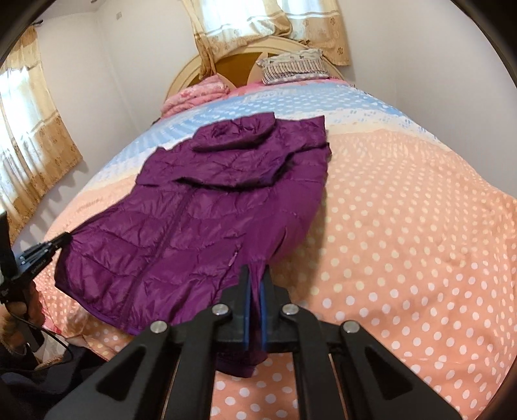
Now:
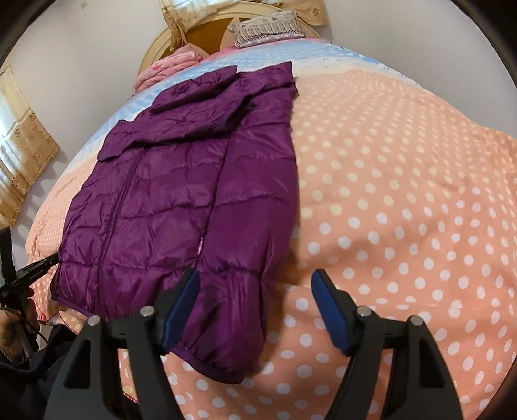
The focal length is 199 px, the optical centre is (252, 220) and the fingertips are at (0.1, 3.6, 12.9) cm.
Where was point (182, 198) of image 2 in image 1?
[230, 240]
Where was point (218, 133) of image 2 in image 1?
[264, 185]
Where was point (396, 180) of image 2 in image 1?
[409, 259]
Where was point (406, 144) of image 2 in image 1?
[422, 224]
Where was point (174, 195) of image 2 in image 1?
[224, 238]
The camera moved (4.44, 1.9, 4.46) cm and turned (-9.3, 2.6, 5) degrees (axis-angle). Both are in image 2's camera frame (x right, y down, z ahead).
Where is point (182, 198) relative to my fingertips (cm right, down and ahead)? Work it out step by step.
In image 1: (230, 240)
Lens distortion: too large to triangulate
Depth by eye ≈ 18.1 cm
Right of the camera ≈ -6.7 cm
Down from the camera ≈ -2.1 cm
From the fingertips = (right, down, depth) − fingertips = (-6.7, -2.1, 18.1) − (0.1, 3.6, 12.9) = (-6.8, -5.7, 5.2) cm
Would closing now pinch that exact spot? no
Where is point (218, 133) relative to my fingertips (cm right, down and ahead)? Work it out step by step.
In image 1: (264, 185)
Lens distortion: too large to triangulate
Depth by eye ≈ 23.2 cm
Right of the camera ≈ -4.3 cm
Down from the camera ≈ -11.0 cm
From the fingertips = (right, down, depth) − fingertips = (-4.3, -11.0, 23.2) − (0.1, 3.6, 12.9) = (-4.4, -14.6, 10.3) cm
Would closing now pinch that exact spot? no
